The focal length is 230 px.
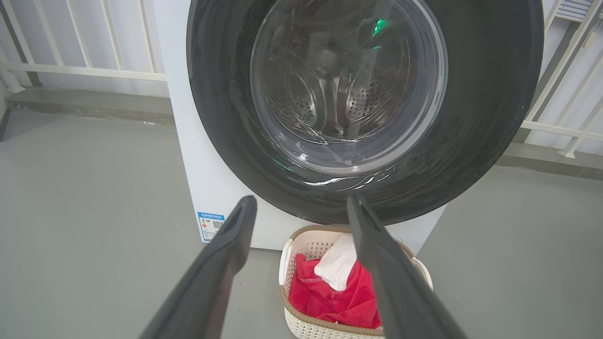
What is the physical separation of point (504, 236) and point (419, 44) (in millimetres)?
857

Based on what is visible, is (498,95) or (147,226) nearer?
(498,95)

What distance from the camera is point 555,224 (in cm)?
95.5

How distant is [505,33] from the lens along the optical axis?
0.983 feet

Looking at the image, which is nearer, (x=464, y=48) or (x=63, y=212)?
(x=464, y=48)

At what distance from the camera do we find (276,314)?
1.638 feet

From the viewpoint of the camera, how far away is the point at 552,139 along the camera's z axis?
4.161ft

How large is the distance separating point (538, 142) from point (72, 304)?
6.919 feet

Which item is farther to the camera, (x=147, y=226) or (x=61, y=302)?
(x=147, y=226)

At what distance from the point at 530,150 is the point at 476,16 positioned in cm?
152.7

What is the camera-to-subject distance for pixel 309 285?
51.7 cm

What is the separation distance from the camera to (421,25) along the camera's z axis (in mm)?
348

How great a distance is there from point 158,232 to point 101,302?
7.64 inches

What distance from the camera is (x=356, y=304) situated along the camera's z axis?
0.447 metres

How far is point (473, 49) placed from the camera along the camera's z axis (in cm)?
33.2

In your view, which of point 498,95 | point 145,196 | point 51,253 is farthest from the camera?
point 145,196

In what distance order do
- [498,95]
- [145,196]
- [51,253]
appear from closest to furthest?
[498,95]
[51,253]
[145,196]

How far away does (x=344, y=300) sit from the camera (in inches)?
18.51

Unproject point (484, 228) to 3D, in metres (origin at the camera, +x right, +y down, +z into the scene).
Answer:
(0.691, 0.180, 0.855)

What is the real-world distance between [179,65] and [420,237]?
0.625 meters

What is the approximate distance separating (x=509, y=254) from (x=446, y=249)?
9.87 inches

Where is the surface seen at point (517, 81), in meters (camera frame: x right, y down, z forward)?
(0.310, -0.144, 0.316)

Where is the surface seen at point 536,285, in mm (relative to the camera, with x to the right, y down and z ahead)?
(731, 326, 677)
